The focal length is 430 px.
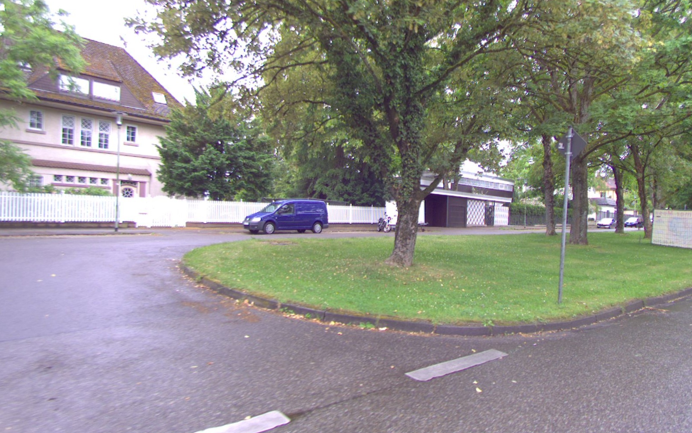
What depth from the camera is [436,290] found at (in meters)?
7.97

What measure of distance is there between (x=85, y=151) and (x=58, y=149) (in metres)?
1.37

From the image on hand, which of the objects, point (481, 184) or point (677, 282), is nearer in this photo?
point (677, 282)

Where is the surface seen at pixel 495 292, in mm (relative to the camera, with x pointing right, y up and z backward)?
(2802, -1372, -7928)

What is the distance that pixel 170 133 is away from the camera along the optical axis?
2696 cm

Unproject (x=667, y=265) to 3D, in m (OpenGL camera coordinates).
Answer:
(10.02, -1.48, -12.92)

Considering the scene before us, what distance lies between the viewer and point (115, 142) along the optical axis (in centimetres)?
2839

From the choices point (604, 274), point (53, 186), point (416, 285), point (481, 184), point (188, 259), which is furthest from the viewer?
point (481, 184)

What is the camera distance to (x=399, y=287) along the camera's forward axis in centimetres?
798

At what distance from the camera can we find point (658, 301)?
27.0 feet

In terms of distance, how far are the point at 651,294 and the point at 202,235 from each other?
15293 millimetres

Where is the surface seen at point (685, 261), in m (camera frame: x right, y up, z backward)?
(11.52, -1.46, -14.06)

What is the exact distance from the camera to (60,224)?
2022cm

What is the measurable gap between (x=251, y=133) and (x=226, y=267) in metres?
18.8

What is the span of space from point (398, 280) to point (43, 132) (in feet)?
85.6

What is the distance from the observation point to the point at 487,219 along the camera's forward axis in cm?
4410

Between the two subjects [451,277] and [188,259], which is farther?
[188,259]

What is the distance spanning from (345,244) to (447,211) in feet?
89.0

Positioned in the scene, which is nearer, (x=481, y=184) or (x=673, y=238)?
(x=673, y=238)

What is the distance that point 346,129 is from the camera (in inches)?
399

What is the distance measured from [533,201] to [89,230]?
4894 centimetres

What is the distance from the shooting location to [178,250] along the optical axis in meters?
12.7

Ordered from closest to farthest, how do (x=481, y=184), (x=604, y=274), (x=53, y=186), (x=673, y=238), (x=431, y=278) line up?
(x=431, y=278) < (x=604, y=274) < (x=673, y=238) < (x=53, y=186) < (x=481, y=184)
